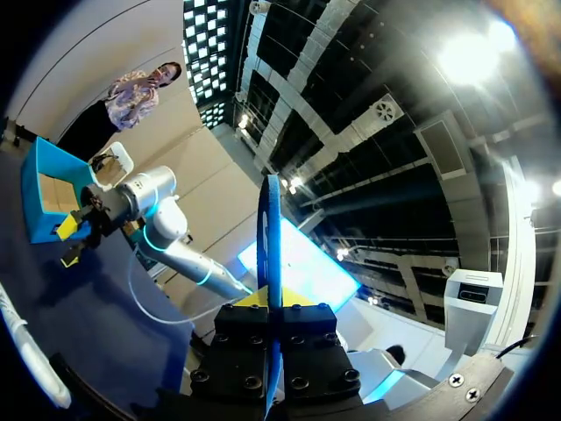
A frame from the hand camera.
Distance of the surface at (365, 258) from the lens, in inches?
Depth: 249.0 in.

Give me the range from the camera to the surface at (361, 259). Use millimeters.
Estimated at 6492 mm.

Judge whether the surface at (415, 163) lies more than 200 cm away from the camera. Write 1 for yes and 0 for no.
1

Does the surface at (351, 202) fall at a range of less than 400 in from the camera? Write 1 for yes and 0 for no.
1

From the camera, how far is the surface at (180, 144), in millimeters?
I'd estimate 2319 mm.

